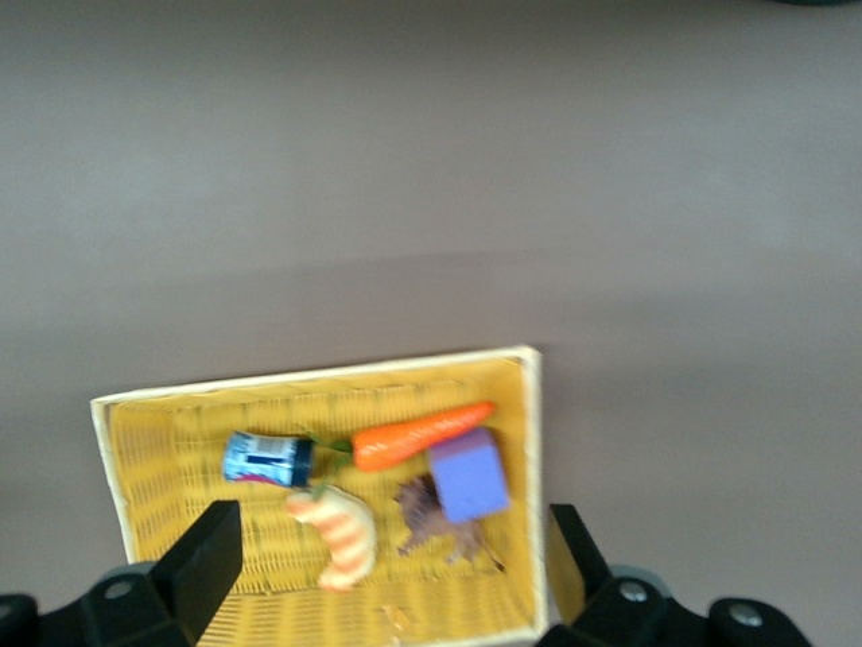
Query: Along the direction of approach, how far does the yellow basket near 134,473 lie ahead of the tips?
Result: ~307 mm
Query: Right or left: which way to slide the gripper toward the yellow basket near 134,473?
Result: Left
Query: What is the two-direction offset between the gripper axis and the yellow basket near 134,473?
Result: Left: 265 mm, down: 114 mm
